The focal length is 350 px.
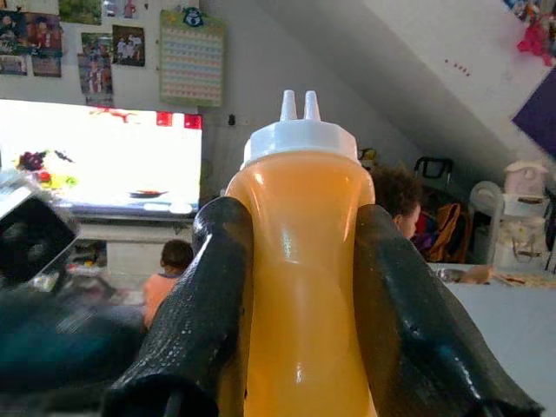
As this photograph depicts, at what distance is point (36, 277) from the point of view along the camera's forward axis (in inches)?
7.19

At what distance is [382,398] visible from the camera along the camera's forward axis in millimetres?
66

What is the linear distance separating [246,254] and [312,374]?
3.1 cm

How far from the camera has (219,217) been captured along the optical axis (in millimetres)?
87

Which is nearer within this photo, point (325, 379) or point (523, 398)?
point (523, 398)

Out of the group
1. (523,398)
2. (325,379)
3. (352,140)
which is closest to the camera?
(523,398)

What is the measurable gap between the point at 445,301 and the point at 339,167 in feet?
0.145

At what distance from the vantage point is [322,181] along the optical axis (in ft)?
0.298

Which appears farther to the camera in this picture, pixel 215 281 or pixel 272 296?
pixel 272 296

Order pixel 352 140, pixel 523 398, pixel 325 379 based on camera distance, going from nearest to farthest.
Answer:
pixel 523 398
pixel 325 379
pixel 352 140

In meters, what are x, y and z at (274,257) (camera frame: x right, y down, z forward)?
(-0.001, 0.013, 0.086)

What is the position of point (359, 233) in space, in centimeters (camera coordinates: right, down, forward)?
(2.1, 0.7, 8.8)

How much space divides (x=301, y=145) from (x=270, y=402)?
2.58 inches

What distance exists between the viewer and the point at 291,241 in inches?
3.37

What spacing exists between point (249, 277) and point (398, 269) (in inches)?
1.20

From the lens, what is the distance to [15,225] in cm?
17.3

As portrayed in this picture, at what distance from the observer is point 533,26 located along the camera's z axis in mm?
1037

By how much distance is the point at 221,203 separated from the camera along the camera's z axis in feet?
0.309

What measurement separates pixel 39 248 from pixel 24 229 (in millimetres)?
12

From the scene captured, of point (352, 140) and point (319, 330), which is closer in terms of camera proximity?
point (319, 330)

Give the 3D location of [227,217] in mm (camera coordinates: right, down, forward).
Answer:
(-12, 3, 87)

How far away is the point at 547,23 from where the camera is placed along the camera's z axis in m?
1.031
